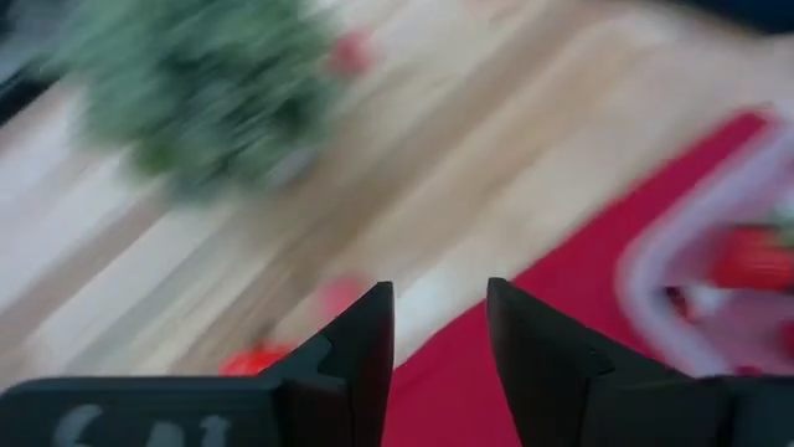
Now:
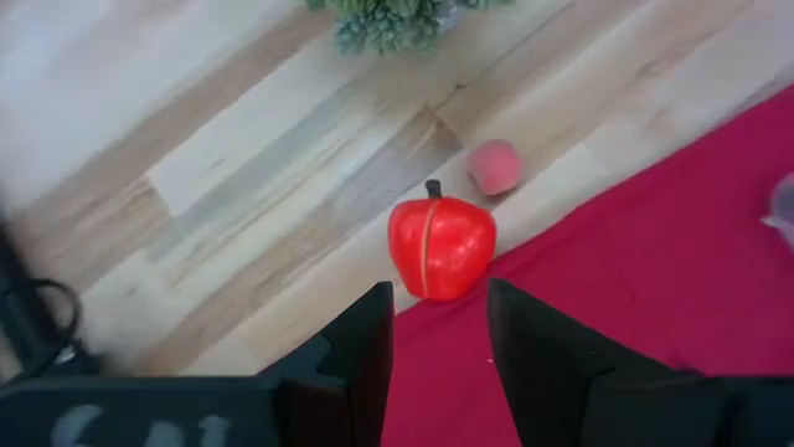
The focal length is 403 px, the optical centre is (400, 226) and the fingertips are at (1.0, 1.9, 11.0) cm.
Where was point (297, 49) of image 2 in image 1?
[164, 213]
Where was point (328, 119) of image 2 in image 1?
[191, 271]
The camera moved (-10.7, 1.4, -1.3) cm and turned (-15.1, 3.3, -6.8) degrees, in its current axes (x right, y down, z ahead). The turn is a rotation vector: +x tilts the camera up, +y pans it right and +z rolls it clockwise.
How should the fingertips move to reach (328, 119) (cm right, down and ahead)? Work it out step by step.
Same point in image 1: (191, 271)
Lens distortion: small
Corrected for the turn = (191, 271) rotated by (15.1, -3.3, 6.8) degrees = (160, 136)
Parallax in x = 160 - 328 = -168 px
Pixels from centre = 160 - 400 = -240 px
Depth = (focal length * move right - pixels from centre * move ahead) / parallax = (403 * (-10.7) - (-240) * (-1.3)) / (-168) = (-4312.1 - 312) / (-168) = -4624.1 / (-168) = 27.5 cm
Right of the camera = (x - centre x) * depth / focal length = (328 - 400) * 27.5 / 403 = -4.9 cm
Down from the camera = (y - centre y) * depth / focal length = (119 - 226) * 27.5 / 403 = -7.3 cm
From the fingertips = (right, down, depth) - fingertips = (-4.9, -7.3, 27.5) - (1.0, 1.9, 11.0) = (-5.9, -9.2, 16.5) cm
Is that point where the fingertips would close? no
